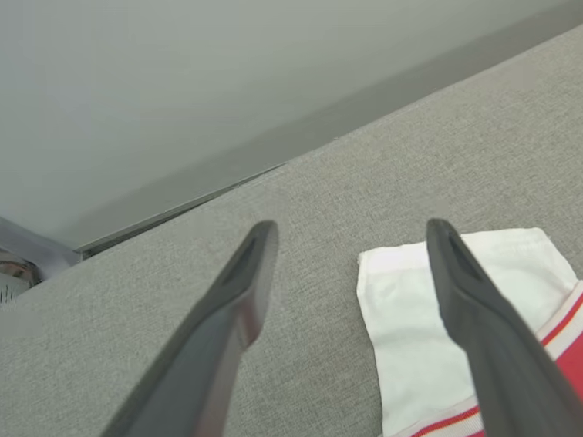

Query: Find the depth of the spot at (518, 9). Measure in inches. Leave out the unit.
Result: 18.5
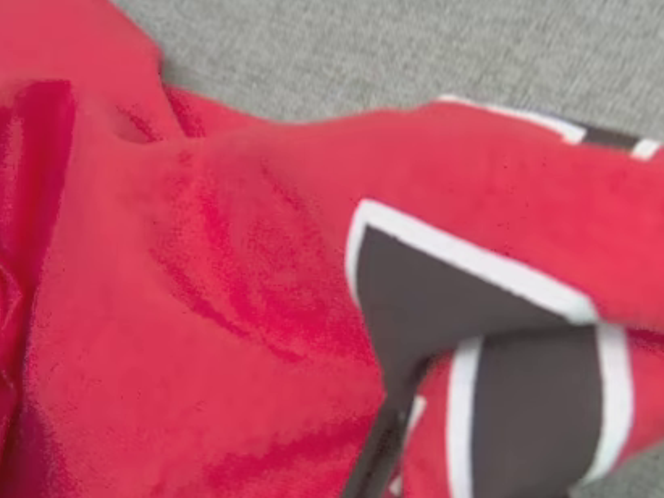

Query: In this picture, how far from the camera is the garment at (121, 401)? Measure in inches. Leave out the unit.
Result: 6.1
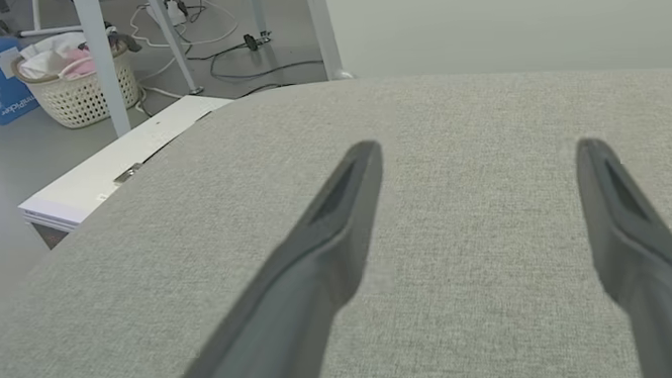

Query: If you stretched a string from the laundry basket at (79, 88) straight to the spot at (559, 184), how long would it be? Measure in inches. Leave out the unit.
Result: 53.3
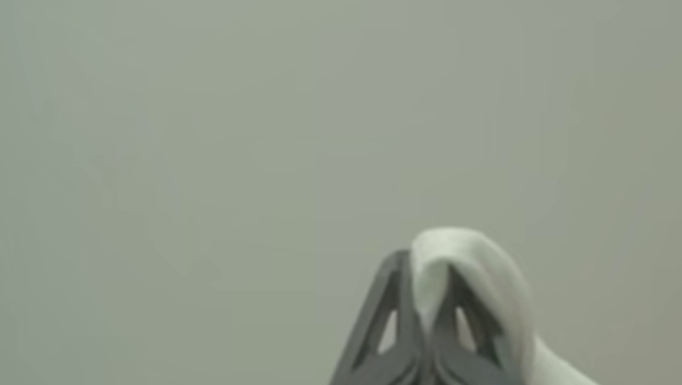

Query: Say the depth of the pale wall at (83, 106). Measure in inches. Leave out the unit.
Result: 18.0
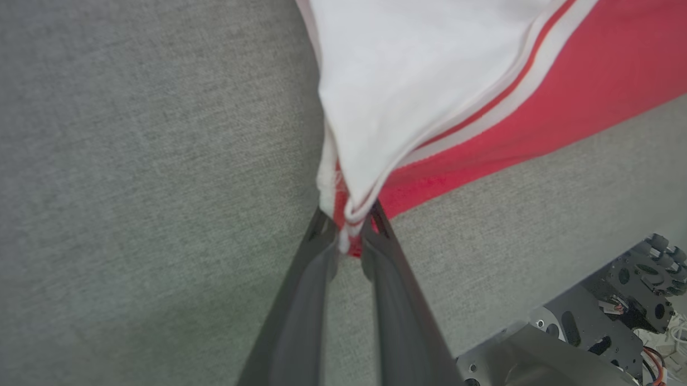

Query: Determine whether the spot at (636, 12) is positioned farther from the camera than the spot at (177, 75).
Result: yes
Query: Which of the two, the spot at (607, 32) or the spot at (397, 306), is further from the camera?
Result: spot at (607, 32)
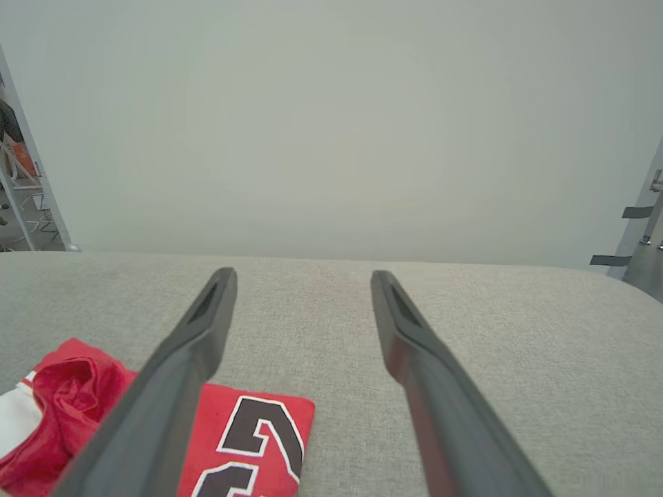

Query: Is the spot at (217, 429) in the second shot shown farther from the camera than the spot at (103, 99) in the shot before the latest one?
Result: yes
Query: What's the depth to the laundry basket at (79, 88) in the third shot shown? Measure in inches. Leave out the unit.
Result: 54.1
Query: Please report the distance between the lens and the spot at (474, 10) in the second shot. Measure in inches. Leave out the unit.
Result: 6.9
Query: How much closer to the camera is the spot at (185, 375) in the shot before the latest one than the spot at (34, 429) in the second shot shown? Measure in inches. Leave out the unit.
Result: 2.2
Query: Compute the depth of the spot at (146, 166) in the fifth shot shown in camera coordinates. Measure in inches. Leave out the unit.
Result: 3.8
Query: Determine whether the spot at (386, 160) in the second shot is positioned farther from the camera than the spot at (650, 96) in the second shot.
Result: no
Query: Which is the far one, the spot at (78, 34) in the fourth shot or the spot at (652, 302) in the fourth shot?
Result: spot at (78, 34) in the fourth shot
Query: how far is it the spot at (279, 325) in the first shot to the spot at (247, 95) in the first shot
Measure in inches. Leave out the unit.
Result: 12.4
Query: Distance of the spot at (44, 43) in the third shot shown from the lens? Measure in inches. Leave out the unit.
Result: 56.6
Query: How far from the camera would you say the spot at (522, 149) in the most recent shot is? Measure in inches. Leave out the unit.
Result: 22.8
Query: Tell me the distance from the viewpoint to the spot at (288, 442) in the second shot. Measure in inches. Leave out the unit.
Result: 5.6
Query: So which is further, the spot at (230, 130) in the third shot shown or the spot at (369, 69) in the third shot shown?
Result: spot at (369, 69) in the third shot shown
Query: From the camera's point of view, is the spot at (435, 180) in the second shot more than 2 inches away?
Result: yes
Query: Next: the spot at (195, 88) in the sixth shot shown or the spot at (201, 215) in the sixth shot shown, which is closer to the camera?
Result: spot at (195, 88) in the sixth shot shown
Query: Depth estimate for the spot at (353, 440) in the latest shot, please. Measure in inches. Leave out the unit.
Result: 9.3
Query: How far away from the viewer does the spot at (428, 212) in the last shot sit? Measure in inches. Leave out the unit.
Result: 25.4
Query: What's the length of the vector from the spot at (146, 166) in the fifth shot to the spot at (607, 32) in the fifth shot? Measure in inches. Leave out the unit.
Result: 8.6
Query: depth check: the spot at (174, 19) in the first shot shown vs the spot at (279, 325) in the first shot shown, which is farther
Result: spot at (174, 19) in the first shot shown
